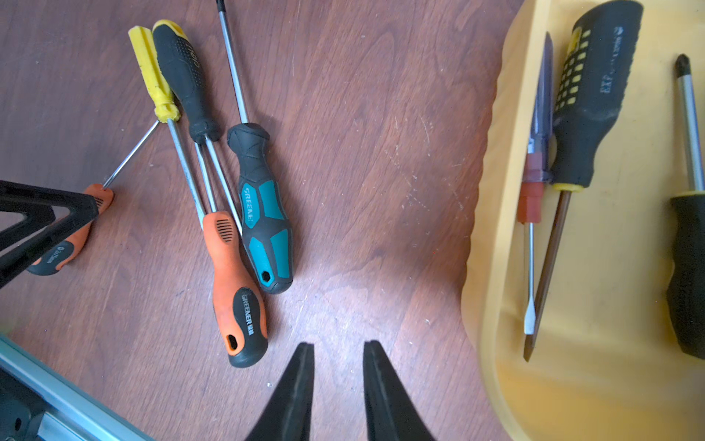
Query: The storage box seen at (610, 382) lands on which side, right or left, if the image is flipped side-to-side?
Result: left
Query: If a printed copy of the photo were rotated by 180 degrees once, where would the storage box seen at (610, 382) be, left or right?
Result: left
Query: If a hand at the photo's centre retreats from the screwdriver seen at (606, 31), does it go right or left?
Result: left
